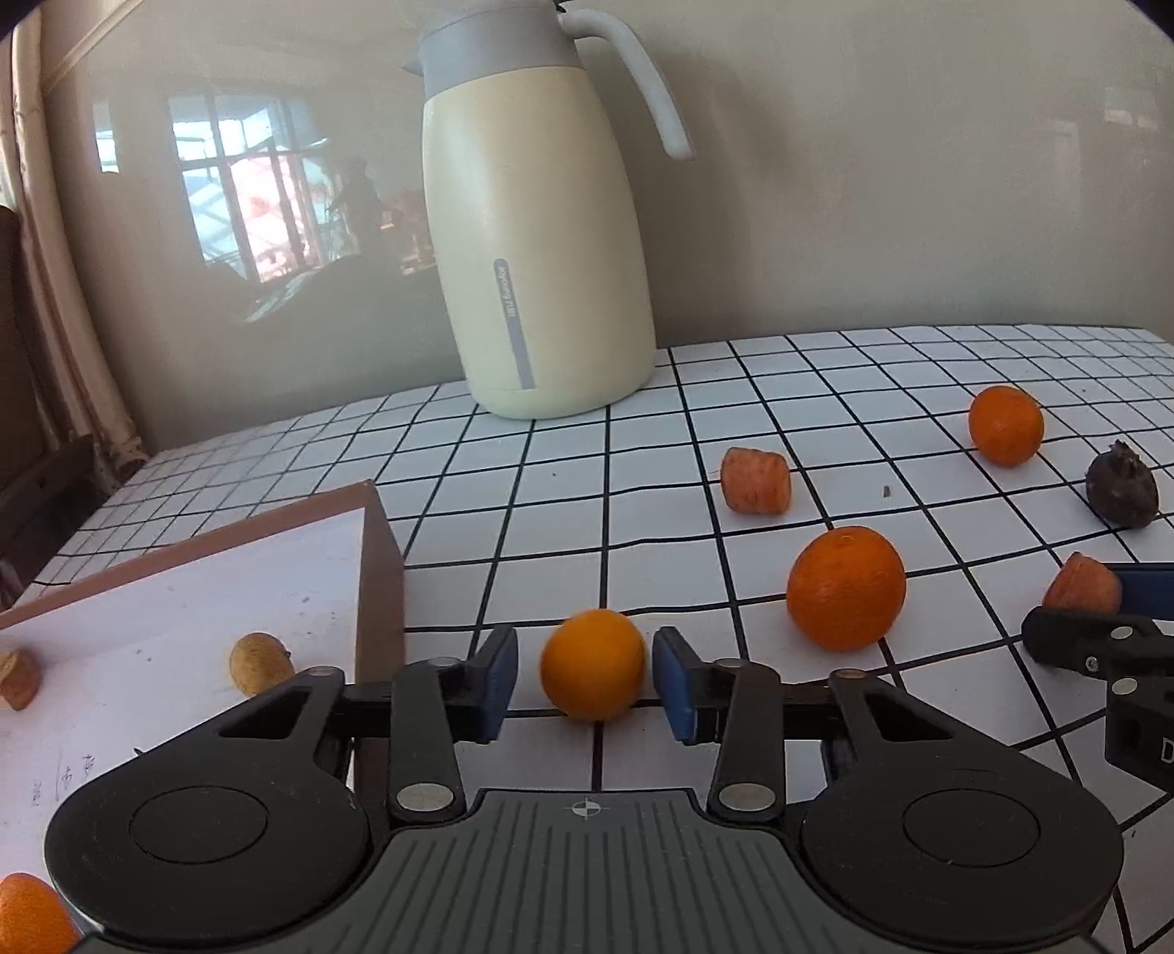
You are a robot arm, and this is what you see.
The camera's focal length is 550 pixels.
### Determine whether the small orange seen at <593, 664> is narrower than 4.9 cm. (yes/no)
Yes.

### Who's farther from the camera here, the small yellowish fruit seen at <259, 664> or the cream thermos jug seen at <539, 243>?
The cream thermos jug is further away.

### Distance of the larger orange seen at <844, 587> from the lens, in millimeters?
About 151 mm from the camera.

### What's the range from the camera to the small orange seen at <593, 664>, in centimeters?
Roughly 14.2 cm from the viewpoint.

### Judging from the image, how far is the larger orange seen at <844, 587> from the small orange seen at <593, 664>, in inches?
Roughly 3.1 in in a straight line.

